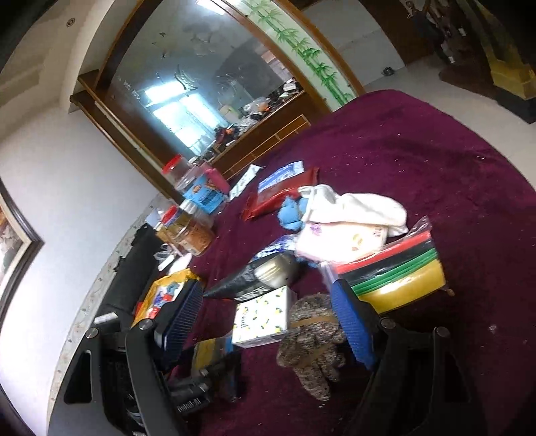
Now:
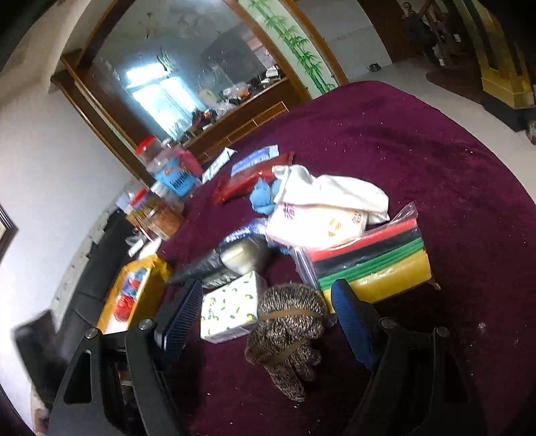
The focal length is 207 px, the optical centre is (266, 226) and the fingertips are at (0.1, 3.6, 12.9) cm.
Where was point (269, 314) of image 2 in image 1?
[299, 321]
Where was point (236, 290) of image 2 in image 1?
[267, 302]
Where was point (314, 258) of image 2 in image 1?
[339, 271]
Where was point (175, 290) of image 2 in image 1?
[207, 303]
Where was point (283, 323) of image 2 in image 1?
[313, 329]
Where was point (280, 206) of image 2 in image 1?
[308, 224]
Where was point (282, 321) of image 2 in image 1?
[312, 327]
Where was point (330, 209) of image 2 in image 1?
[353, 226]
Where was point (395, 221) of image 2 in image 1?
[411, 234]
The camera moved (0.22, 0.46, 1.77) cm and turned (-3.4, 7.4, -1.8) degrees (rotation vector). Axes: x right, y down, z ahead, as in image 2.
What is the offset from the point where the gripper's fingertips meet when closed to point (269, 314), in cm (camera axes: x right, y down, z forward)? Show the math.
Match in image 1: (299, 321)
Lens distortion: small
Corrected for the turn = (299, 321) rotated by (3.4, -7.4, 1.8) degrees = (269, 306)
Disparity in y = 306 - 314 = -8 px, too small to triangulate
Depth ≈ 12.7 cm
Right of the camera ≈ 0.1 cm
Down from the camera ≈ 5.8 cm
Offset = (right, down, depth) - fingertips = (0.1, 5.8, 12.7) - (0.1, 3.6, 12.9) = (0.0, 2.2, -0.2) cm
Is that point where the fingertips would close? no
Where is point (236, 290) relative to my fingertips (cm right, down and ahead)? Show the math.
Match in image 1: (267, 302)
Lens distortion: small
Corrected for the turn = (267, 302) rotated by (3.4, -7.4, 1.8) degrees = (238, 288)
Disparity in x = 238 - 236 = 2 px, too small to triangulate
Depth ≈ 18.8 cm
Right of the camera ≈ -2.9 cm
Down from the camera ≈ 6.1 cm
Offset = (right, down, depth) - fingertips = (-2.9, 6.1, 18.8) - (0.1, 3.6, 12.9) = (-3.0, 2.5, 5.9) cm
Is that point where the fingertips would close? no
